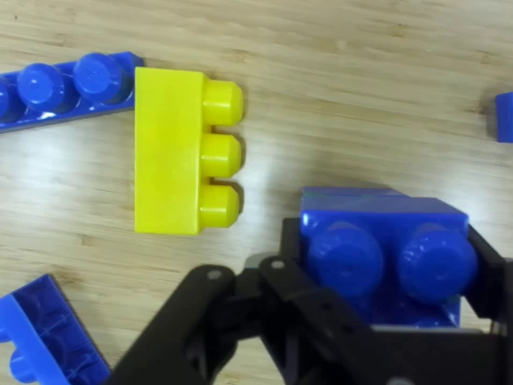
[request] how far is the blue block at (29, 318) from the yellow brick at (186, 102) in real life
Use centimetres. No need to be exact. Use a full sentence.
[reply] The Euclidean distance from the yellow brick at (186, 102) to the blue block at (29, 318) measures 17 cm.
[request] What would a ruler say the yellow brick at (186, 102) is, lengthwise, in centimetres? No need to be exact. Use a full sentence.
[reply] Based on the photo, the length of the yellow brick at (186, 102) is estimated at 10 cm.
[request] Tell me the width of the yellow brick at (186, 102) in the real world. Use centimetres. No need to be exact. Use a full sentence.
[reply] To grasp the yellow brick at (186, 102), the gripper must open about 6 cm.
